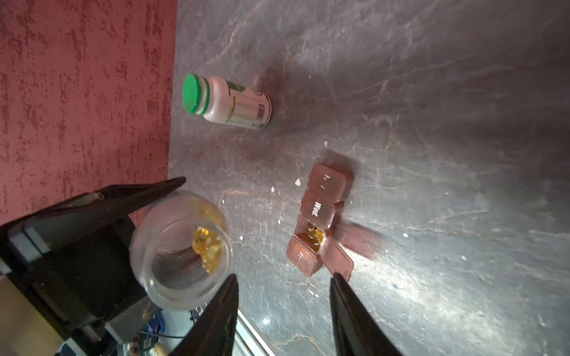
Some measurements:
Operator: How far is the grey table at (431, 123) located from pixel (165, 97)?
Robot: 27.4 inches
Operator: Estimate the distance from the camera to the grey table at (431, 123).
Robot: 6.3 inches
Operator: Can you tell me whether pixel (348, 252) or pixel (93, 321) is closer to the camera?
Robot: pixel (93, 321)
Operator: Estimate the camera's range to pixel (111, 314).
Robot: 5.3 inches
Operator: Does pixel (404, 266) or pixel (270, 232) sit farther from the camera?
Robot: pixel (270, 232)
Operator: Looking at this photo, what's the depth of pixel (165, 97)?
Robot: 24.7 inches
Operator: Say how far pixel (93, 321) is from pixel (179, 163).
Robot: 18.2 inches
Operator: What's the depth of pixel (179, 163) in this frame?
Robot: 21.6 inches
